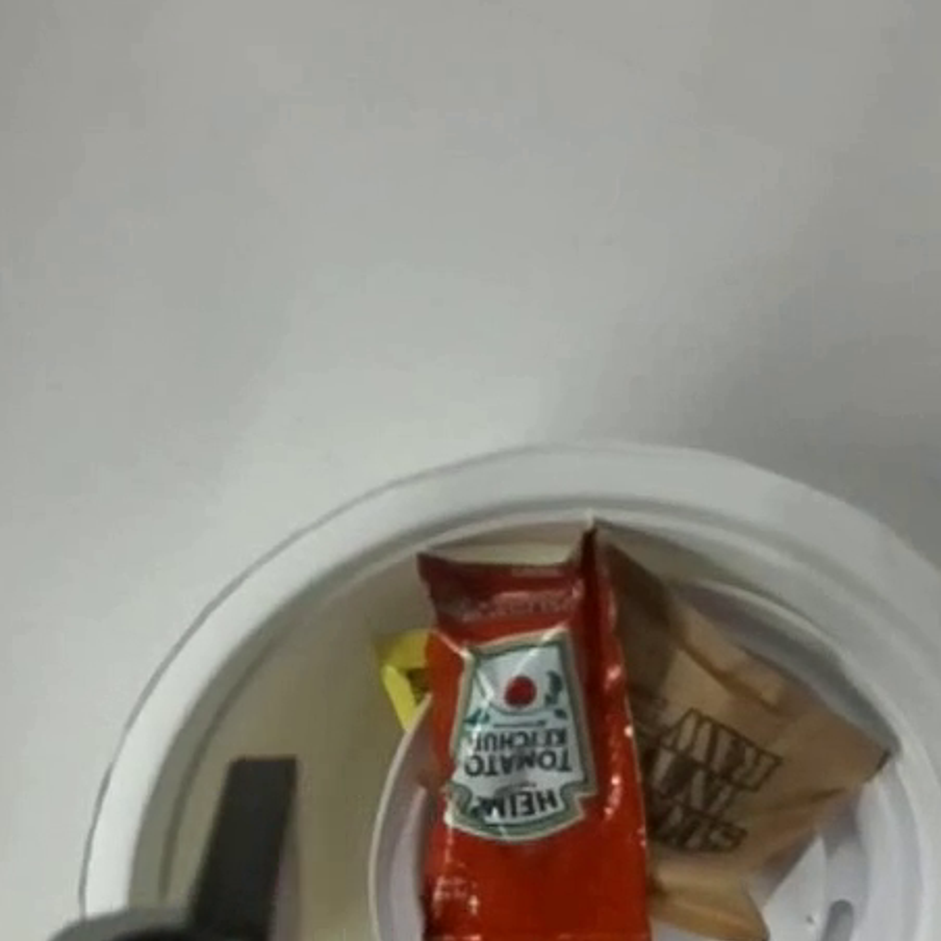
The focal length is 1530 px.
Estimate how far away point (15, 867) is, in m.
0.288
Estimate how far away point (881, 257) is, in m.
0.259
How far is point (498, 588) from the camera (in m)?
0.227
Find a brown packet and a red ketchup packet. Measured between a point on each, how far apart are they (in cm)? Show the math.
Brown packet: at (758, 760), depth ≈ 23.4 cm
Red ketchup packet: at (538, 823), depth ≈ 22.9 cm
Offset across the image ≈ 3.5 cm
Depth offset = 23.4 − 22.9 = 0.5 cm
Distance = √(offset across the image² + depth offset²) = √(3.5² + 0.5²) = 3.5 cm
